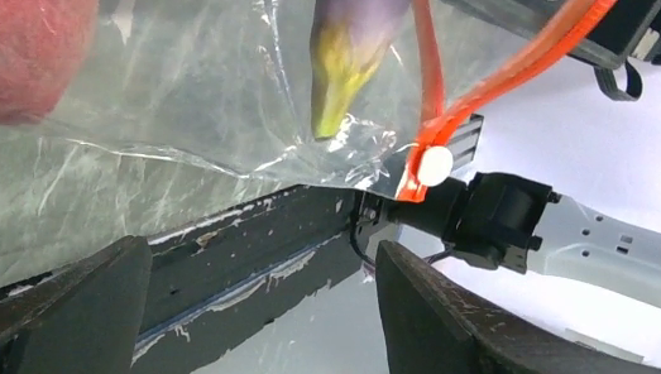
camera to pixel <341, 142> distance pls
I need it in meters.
0.189 m from the camera.

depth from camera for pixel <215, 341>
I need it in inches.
Approximately 14.6 in.

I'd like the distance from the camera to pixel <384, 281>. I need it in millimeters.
Maybe 134 mm.

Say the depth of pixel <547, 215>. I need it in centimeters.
Looks like 49.6 cm.

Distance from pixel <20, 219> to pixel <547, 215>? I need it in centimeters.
Looks like 42.4 cm.

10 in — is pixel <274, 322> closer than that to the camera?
No.

